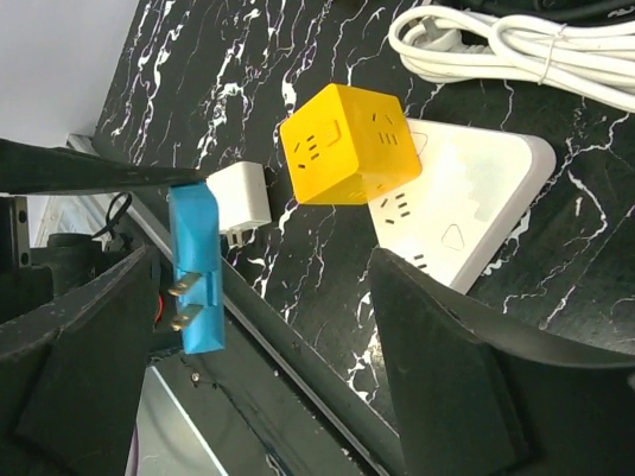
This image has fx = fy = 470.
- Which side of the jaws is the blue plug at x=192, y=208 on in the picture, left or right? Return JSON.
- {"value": "left"}
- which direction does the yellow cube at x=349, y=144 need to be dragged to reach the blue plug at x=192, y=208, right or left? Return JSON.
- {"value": "left"}
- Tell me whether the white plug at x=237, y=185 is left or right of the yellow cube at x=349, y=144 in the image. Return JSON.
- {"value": "left"}
